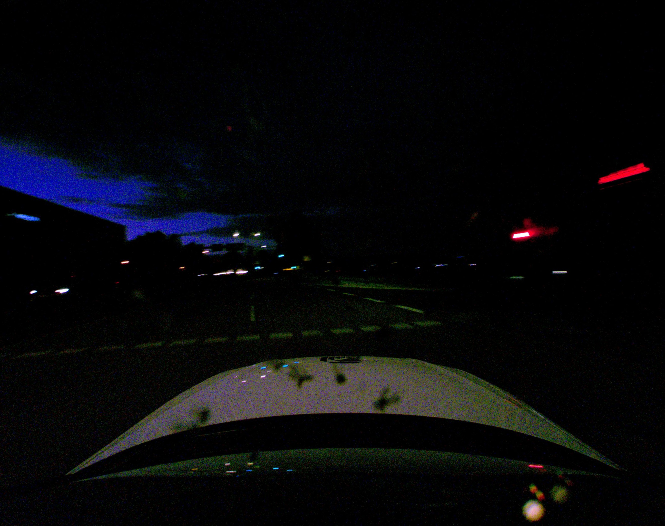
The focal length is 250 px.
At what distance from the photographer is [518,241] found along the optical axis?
12.2 metres

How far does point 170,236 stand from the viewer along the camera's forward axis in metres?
67.3

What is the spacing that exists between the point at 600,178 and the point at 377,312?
18.2 feet

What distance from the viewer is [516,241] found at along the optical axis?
1214cm

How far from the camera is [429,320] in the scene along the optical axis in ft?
20.9

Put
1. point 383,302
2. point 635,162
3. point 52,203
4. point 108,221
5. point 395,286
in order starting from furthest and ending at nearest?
point 108,221
point 52,203
point 395,286
point 383,302
point 635,162

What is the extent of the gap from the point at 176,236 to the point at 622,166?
263 feet

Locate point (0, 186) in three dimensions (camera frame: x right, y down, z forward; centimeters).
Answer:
(-5090, -1115, 3762)

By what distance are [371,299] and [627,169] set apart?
810cm

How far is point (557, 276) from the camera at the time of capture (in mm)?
14180

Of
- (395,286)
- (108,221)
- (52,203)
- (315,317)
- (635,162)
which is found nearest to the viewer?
(635,162)

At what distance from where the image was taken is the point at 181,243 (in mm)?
67985

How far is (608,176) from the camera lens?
4.18 metres

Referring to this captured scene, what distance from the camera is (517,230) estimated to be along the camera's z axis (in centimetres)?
1235

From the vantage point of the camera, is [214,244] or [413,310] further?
[214,244]

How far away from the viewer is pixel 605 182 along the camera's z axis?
403 cm

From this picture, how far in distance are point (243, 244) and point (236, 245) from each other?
182 centimetres

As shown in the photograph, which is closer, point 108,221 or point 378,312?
point 378,312

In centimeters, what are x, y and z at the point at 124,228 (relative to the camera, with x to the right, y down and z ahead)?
(-5962, -921, 6984)

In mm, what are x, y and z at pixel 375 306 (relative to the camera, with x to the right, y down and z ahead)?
(1357, 1581, 8808)

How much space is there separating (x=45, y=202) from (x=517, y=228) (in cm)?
7076

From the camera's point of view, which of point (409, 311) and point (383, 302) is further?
point (383, 302)

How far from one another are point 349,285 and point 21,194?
58.7 metres
